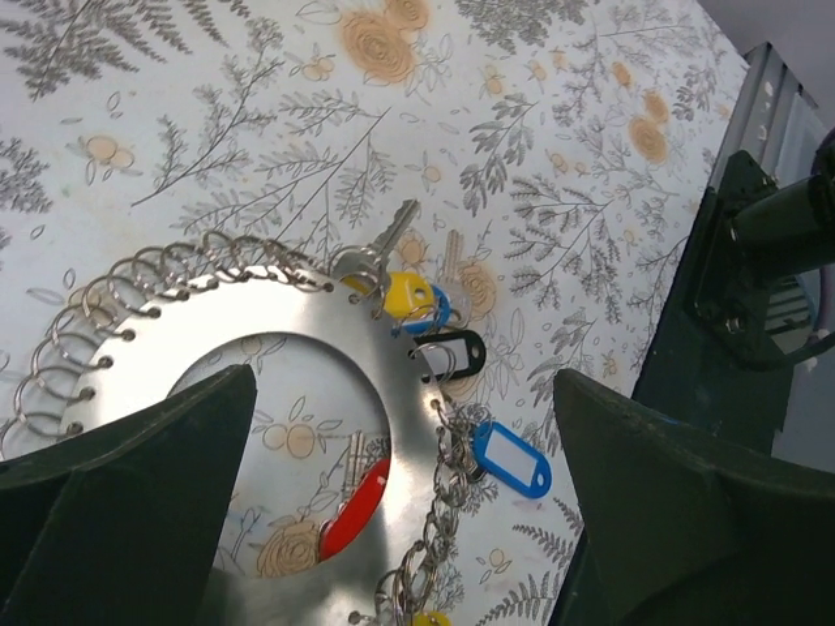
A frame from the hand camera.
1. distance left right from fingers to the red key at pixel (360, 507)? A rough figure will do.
16mm to the left
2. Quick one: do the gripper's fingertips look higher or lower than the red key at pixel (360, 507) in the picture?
Higher
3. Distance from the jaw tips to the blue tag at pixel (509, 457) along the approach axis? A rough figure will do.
21mm
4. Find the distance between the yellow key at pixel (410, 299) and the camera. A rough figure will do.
231mm
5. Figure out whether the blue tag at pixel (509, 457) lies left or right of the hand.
Right
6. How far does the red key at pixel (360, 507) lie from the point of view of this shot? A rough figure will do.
193mm
